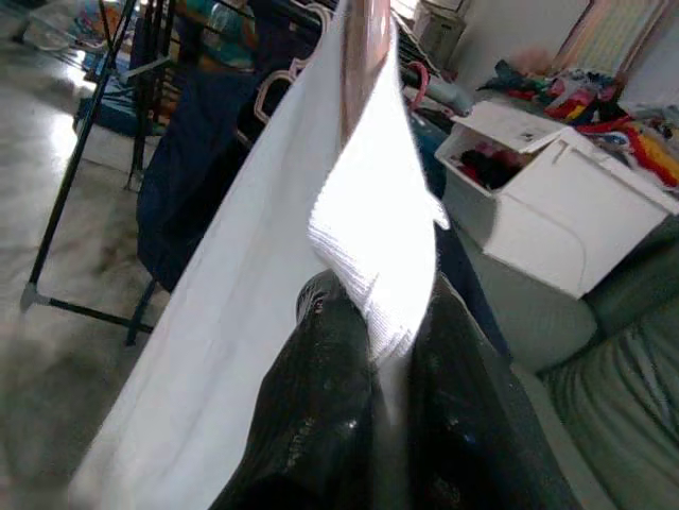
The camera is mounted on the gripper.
Of the spot at (77, 319) and the spot at (382, 184), the one with the larger depth is the spot at (77, 319).
The camera is separated from the spot at (25, 430) by 0.754 meters.
The z-distance from the camera to the spot at (364, 192) is 0.069 meters.
Comparing the spot at (367, 296) with the spot at (621, 329), the object at greater depth is the spot at (621, 329).
The spot at (123, 277) has a depth from the camera of 1.094 meters.
A straight line from the spot at (382, 184) to the spot at (621, 329) would be 0.980 meters long.
The estimated distance from the spot at (25, 430) to the spot at (123, 277) is 0.421 meters.
